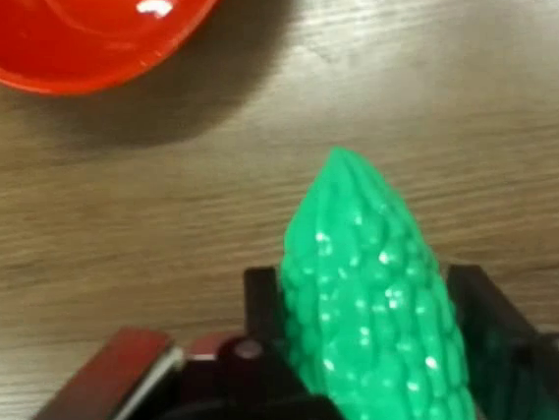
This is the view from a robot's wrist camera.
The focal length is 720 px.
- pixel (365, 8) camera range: 323 mm
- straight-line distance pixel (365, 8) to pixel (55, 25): 148 mm
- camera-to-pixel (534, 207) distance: 308 mm
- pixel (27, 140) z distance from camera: 357 mm
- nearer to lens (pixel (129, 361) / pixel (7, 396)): Pixel (129, 361)
